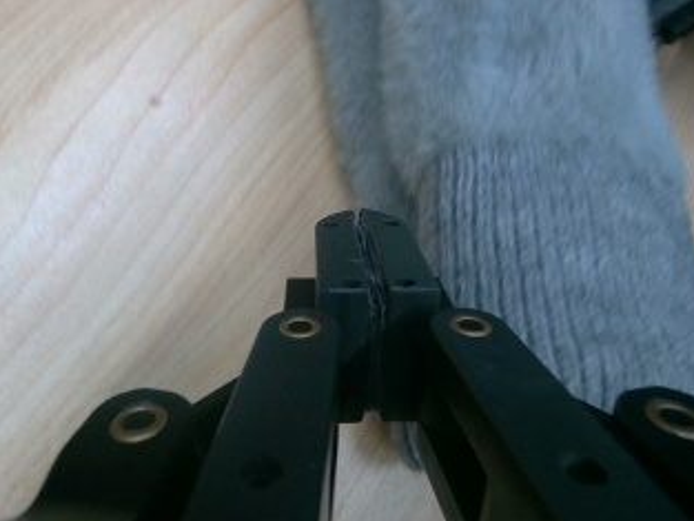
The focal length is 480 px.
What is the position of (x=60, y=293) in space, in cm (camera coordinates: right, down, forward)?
(-8.2, 1.0, 13.3)

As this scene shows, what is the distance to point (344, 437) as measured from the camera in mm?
143

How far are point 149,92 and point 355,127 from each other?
0.237 feet

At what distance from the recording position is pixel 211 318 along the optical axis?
0.143 m

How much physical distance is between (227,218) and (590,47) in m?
0.138

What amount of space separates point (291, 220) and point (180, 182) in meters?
0.038

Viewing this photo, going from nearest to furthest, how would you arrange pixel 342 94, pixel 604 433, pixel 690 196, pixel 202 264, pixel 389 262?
pixel 604 433 → pixel 389 262 → pixel 202 264 → pixel 342 94 → pixel 690 196

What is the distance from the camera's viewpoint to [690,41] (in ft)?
0.865

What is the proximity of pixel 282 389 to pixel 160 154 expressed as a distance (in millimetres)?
118

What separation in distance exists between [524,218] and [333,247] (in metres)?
0.061

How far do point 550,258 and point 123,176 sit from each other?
0.128 meters

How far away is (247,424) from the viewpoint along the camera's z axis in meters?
0.056

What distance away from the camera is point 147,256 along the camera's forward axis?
143 mm

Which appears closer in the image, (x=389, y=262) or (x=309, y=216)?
(x=389, y=262)

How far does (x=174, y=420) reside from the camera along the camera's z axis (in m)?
0.060

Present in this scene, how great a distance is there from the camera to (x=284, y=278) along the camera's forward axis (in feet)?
0.502

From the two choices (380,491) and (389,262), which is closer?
(389,262)

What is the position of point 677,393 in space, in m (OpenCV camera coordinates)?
(0.044, 0.018, 0.065)

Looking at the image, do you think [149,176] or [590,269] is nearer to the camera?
[590,269]

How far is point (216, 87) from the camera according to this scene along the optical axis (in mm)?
169

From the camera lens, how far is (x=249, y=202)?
0.519 feet

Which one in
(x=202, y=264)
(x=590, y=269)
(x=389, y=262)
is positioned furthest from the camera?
(x=202, y=264)

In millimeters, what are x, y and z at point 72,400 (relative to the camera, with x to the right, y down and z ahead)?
(-74, 38, 126)
